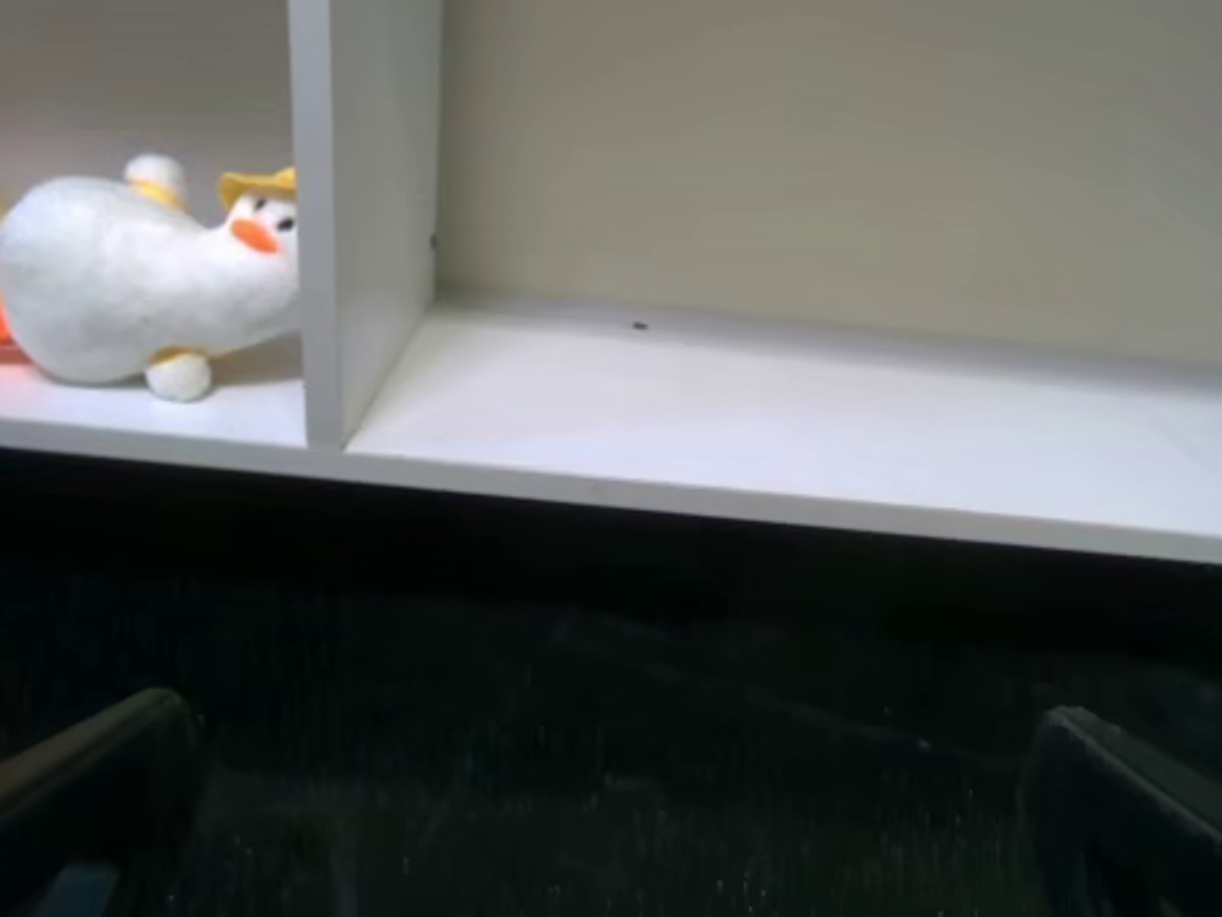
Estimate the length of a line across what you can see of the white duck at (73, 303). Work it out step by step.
Real size ≈ 7.1 cm
Edges: (66, 378), (85, 180)
Size in pixels = √((85 − 66)² + (378 − 180)²) = 199 px
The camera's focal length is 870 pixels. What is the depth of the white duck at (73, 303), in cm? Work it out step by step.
Depth = focal length × real size / size in pixels = 870 × 7.1 / 199 = 31.0 cm
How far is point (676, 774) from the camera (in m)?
0.312
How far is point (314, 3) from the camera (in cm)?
24.2
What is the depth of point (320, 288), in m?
0.279
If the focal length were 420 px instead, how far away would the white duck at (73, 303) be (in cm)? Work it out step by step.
Depth = focal length × real size / size in pixels = 420 × 7.1 / 199 = 15.0 cm
